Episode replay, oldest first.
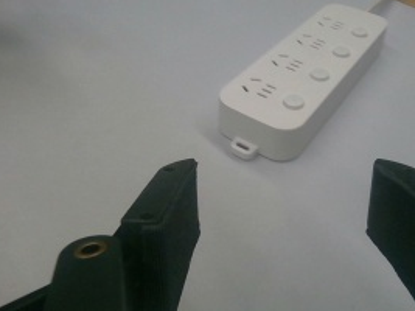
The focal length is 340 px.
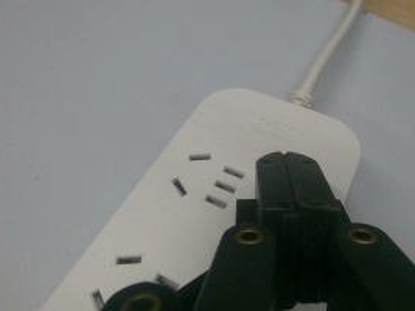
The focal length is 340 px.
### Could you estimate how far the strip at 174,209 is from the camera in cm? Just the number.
11.5

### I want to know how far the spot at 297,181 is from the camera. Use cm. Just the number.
8.1

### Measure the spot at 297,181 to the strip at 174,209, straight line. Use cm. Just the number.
4.8

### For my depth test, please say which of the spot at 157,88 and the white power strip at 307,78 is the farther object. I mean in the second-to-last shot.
spot at 157,88

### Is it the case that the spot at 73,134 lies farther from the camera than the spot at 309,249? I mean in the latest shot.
Yes

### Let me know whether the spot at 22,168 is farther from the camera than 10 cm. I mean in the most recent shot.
Yes

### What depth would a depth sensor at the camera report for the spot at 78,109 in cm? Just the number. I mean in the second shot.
19.1

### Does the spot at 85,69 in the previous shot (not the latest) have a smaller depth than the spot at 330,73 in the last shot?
No

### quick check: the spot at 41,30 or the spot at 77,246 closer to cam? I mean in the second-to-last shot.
spot at 77,246

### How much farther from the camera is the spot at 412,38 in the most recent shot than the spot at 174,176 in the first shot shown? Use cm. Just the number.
10.4

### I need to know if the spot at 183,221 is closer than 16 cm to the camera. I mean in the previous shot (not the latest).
Yes

